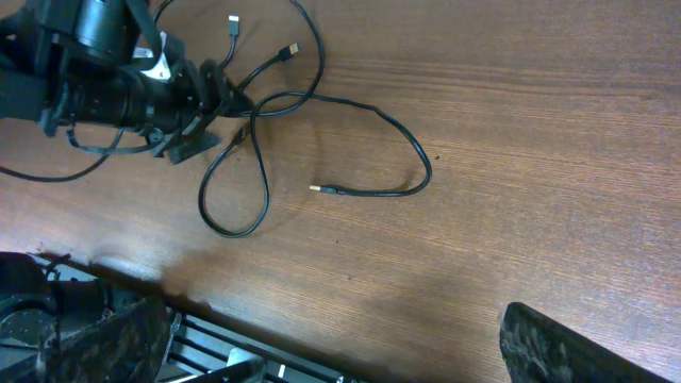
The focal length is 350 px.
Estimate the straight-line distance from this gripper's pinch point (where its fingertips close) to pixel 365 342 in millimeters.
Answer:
292

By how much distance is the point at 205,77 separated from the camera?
37.0cm

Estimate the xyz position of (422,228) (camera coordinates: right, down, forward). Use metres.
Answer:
(0.091, 0.040, 0.368)

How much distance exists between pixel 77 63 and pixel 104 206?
0.34m

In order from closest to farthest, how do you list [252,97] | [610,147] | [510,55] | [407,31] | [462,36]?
[610,147], [510,55], [462,36], [407,31], [252,97]

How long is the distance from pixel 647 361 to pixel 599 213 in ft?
0.41

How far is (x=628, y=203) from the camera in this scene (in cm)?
31.2

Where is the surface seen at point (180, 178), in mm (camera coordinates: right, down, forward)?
(-229, -19, 503)

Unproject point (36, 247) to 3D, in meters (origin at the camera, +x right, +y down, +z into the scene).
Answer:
(-0.502, 0.094, 0.571)

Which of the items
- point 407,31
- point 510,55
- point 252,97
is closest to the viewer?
point 510,55

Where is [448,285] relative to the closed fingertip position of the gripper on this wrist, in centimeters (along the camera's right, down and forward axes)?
(11.1, 6.0, 25.0)

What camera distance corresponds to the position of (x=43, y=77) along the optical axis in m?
0.25

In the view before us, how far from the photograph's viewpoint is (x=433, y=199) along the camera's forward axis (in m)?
0.37

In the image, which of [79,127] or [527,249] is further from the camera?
[79,127]

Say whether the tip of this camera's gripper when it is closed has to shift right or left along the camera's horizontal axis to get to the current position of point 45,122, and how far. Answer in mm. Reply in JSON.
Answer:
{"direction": "left", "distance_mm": 227}

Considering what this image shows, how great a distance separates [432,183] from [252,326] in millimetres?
265

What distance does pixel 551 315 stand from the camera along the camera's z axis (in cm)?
31.0

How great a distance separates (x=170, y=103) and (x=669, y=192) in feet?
1.55

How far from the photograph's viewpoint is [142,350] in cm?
8.2

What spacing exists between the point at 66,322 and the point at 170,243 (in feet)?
0.46

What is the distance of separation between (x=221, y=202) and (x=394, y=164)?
0.775 feet

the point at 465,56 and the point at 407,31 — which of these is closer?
the point at 465,56

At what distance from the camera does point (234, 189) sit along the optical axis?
46.4 centimetres

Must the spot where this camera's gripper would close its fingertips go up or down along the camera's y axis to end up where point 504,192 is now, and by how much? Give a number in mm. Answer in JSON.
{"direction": "up", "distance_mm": 34}

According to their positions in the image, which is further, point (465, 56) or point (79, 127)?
point (79, 127)

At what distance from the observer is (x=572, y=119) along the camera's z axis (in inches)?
13.59

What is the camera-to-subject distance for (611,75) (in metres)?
0.34
